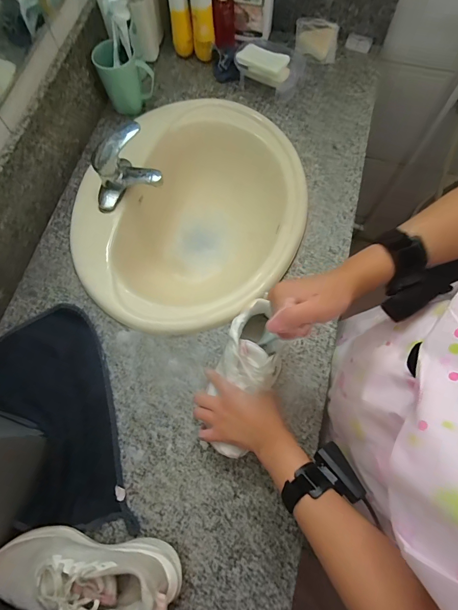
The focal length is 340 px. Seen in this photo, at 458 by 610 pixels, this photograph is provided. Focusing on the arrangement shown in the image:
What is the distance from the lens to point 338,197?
2.274ft

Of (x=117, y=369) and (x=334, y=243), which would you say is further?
(x=334, y=243)

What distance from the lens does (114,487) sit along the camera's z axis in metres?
0.52

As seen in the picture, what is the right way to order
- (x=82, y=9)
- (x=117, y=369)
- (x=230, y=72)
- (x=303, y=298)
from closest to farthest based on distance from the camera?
(x=303, y=298), (x=117, y=369), (x=82, y=9), (x=230, y=72)

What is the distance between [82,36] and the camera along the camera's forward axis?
0.67 meters

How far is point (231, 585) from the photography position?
47.0cm

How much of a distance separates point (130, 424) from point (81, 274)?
0.964 ft

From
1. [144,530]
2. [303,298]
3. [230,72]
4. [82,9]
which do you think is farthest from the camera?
[230,72]

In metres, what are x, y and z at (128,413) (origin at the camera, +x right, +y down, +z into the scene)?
(-0.167, 0.180, 0.559)

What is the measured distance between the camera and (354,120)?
75.6 centimetres

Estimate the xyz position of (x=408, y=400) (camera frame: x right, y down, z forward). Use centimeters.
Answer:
(17.8, 9.5, 33.9)

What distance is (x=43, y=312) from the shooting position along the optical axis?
0.62m

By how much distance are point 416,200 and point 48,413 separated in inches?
51.81

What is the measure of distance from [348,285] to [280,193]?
0.42m

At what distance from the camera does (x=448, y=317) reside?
0.929 ft

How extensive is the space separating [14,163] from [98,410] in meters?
0.43

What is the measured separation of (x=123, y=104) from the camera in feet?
2.46

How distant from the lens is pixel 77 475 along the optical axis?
0.52m

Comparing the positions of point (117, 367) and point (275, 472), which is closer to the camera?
point (275, 472)

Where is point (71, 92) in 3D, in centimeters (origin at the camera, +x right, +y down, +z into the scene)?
(-30.1, -40.7, 67.2)

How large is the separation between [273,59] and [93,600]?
979 mm

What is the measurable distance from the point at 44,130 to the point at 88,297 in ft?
1.01

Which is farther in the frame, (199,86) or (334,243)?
(199,86)
